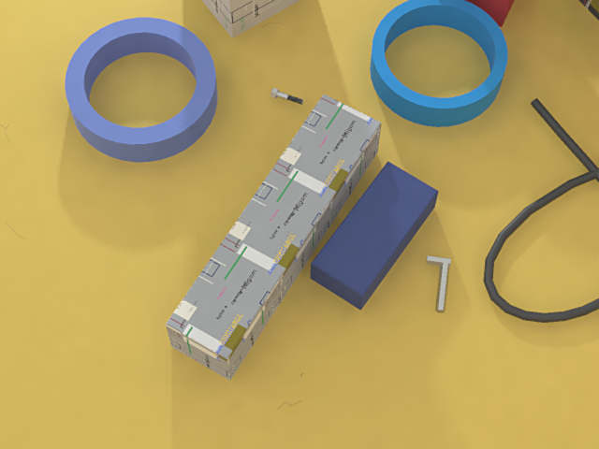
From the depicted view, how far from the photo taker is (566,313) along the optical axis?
749mm

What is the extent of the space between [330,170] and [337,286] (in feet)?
0.240

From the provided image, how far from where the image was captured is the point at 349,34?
2.785ft

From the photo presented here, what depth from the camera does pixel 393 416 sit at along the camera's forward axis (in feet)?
2.381

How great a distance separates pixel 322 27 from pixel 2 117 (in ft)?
0.761

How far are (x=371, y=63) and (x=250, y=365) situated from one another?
23.0 centimetres

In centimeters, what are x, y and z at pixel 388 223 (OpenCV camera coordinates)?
(5.7, -0.1, 75.6)

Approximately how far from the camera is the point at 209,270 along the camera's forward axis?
0.723 meters

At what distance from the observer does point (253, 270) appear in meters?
0.723

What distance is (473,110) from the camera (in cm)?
80.7

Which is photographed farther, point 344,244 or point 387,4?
point 387,4

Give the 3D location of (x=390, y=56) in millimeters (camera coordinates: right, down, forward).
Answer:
(64, -118, 841)

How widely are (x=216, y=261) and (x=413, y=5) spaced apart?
9.51 inches

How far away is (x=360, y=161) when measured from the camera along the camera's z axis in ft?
2.526

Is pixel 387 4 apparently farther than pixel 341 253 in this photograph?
Yes

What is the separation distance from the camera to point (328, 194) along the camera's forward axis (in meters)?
0.747
